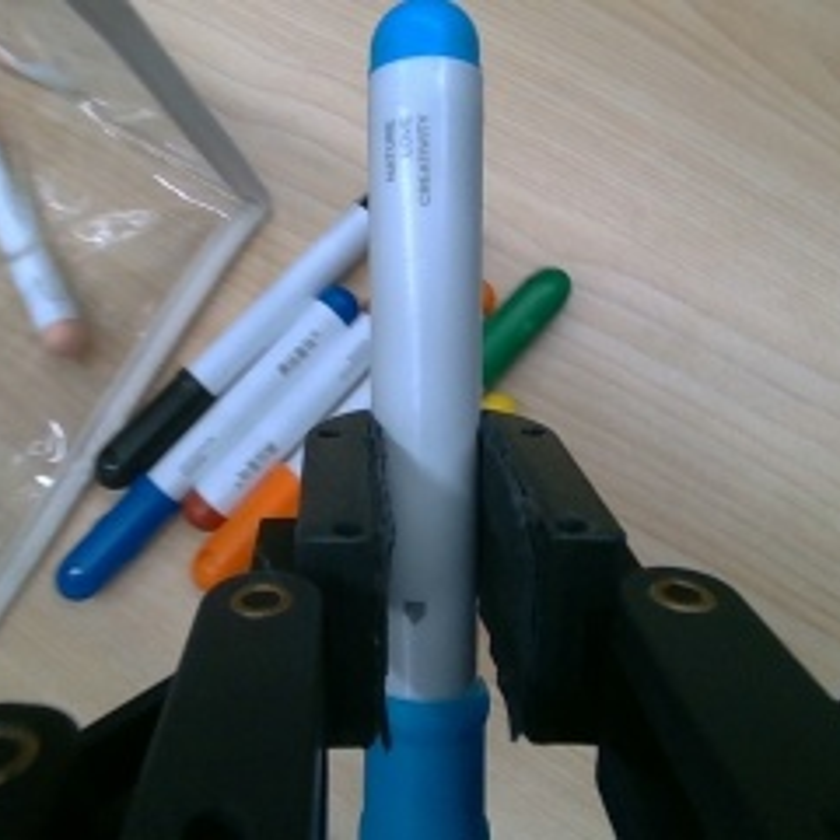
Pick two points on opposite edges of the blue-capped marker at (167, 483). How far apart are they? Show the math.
True size ≈ 13.4 cm
Opposite edges: (66, 593), (347, 290)
Apparent size = √((347 − 66)² + (593 − 290)²) = 413 px
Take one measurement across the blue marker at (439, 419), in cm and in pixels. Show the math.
True size ≈ 1.4 cm
Opposite edges: (379, 419), (477, 419)
Apparent size = 477 − 379 = 98 px
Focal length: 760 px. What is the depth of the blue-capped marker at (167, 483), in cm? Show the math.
Depth = focal length × true size ÷ apparent size = 760 × 13.4 ÷ 413 = 24.7 cm
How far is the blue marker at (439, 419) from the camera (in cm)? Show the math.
Depth = focal length × true size ÷ apparent size = 760 × 1.4 ÷ 98 = 10.9 cm
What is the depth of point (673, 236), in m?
0.263
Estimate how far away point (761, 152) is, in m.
0.265
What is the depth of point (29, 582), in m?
0.259
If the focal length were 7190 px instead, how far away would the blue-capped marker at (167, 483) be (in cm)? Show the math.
Depth = focal length × true size ÷ apparent size = 7190 × 13.4 ÷ 413 = 233.3 cm
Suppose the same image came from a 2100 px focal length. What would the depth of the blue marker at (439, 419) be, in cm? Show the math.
Depth = focal length × true size ÷ apparent size = 2100 × 1.4 ÷ 98 = 30.0 cm
